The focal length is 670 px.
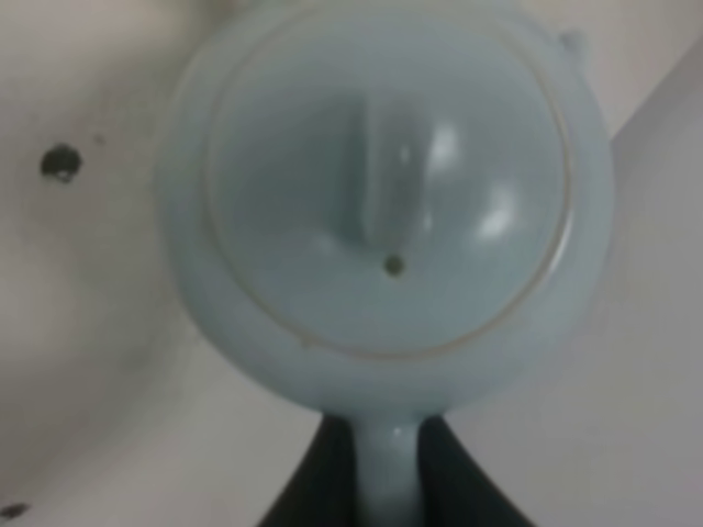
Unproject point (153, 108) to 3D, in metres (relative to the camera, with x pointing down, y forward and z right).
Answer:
(-0.039, 0.168, -0.050)

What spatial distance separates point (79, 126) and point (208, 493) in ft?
0.63

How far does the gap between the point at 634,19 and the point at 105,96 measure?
32.8 centimetres

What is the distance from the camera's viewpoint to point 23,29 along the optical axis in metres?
0.14

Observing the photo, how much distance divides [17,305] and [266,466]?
185mm

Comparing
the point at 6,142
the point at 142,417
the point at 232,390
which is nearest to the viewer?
the point at 6,142

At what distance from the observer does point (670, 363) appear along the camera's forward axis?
43.9 cm

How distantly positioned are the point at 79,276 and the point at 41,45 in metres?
0.06

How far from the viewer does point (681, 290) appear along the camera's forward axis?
0.46m

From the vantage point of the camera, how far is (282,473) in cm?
34.7

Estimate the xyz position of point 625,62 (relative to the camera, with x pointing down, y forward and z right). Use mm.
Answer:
(-123, 409, 164)

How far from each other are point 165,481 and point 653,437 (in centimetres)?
30.7

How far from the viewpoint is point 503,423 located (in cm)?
45.8

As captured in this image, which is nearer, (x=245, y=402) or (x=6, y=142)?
(x=6, y=142)

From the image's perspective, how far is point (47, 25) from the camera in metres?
0.14

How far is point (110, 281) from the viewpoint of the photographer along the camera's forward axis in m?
0.19

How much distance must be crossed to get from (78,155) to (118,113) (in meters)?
0.01

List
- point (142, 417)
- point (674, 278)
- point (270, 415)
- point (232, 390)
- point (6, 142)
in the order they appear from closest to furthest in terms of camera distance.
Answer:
point (6, 142)
point (142, 417)
point (232, 390)
point (270, 415)
point (674, 278)

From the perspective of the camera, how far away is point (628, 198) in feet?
1.66

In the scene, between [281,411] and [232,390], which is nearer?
[232,390]

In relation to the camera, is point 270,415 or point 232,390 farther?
point 270,415

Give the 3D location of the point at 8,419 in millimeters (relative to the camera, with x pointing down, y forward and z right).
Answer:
(43, 186, -95)

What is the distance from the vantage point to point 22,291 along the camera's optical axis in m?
0.17
